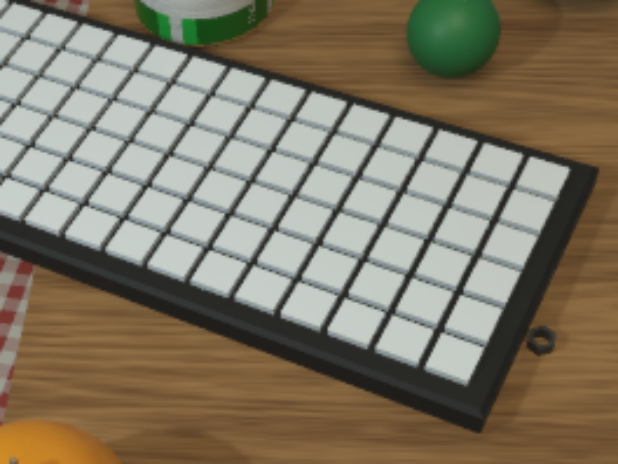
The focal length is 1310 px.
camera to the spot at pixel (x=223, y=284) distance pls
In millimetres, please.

499 millimetres

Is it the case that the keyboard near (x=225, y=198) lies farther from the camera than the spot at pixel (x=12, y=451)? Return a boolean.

true

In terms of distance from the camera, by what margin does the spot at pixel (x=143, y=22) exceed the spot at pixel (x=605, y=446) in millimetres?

138 millimetres

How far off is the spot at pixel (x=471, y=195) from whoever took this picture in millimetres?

527 millimetres

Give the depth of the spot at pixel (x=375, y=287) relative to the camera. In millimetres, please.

498 millimetres

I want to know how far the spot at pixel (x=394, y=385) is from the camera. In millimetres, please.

475 millimetres

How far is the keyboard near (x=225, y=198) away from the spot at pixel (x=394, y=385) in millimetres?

107 millimetres

